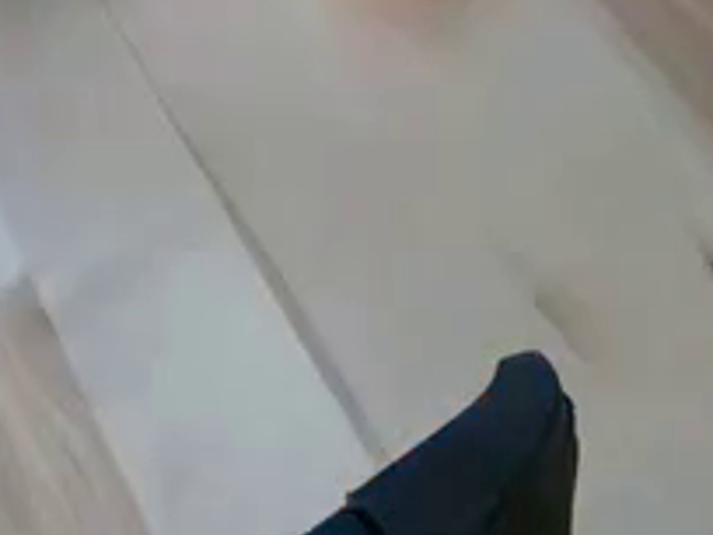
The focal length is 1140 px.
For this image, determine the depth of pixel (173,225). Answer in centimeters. Approx. 26.9cm.
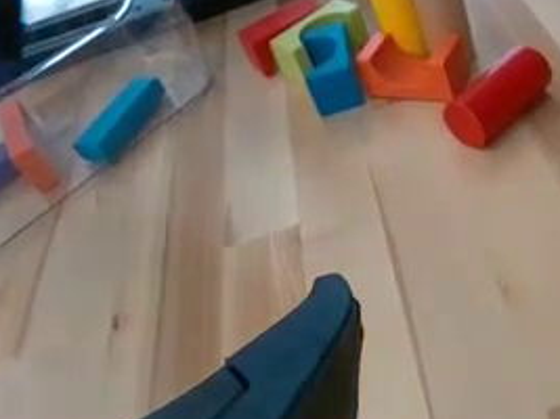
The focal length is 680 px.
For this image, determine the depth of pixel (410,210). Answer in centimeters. Approx. 34.6cm.
